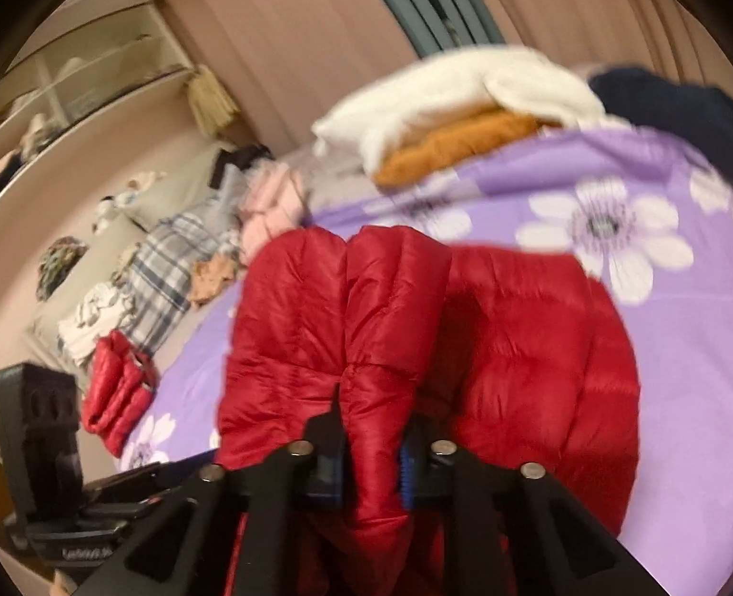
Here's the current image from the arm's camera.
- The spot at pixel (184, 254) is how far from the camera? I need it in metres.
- Its depth is about 0.836 m.
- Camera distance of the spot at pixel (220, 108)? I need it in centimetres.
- 113.5 cm or so.
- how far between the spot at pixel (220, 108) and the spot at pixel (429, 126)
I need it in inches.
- The distance is about 51.8 in.
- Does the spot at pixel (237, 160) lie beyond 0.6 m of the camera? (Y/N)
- Y.
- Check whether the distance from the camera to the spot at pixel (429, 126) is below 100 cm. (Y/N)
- Y.
